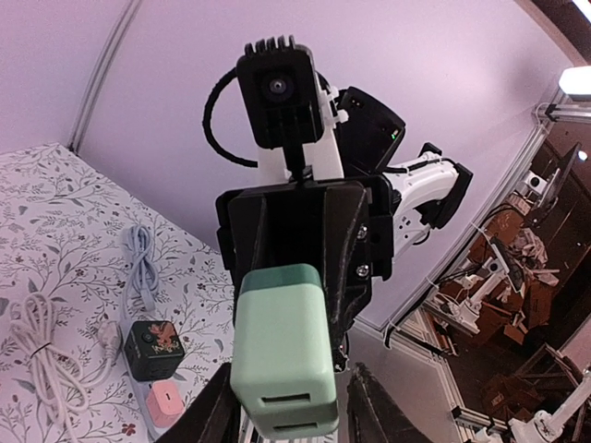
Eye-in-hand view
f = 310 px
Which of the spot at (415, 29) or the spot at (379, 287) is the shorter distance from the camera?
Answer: The spot at (415, 29) is closer.
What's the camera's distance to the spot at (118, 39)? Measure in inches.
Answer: 25.0 in or so.
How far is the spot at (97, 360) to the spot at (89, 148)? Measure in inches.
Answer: Somewhere around 25.9 in.
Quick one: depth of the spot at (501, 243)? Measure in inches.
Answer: The depth is 26.4 in.
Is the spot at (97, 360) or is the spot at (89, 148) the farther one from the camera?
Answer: The spot at (89, 148) is more distant.
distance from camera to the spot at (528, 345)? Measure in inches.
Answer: Approximately 125.2 in.
